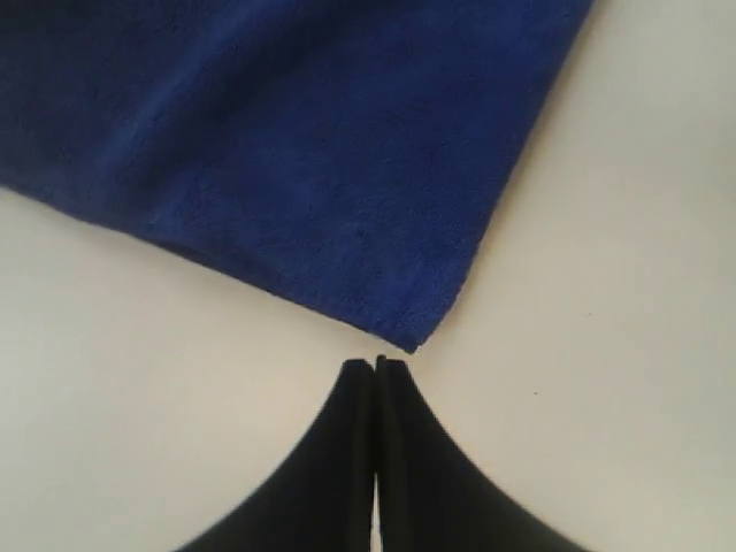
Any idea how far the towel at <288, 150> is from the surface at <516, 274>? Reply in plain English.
The estimated distance from the surface at <516, 274> to the towel at <288, 150> is 104 mm.
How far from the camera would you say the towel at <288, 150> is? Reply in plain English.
The distance from the camera to the towel at <288, 150> comes out to 228 mm.
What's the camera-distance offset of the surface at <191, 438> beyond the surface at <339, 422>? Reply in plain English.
The depth offset of the surface at <191, 438> relative to the surface at <339, 422> is 154 mm.
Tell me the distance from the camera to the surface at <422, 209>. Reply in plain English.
The camera depth at the surface at <422, 209> is 224 mm.
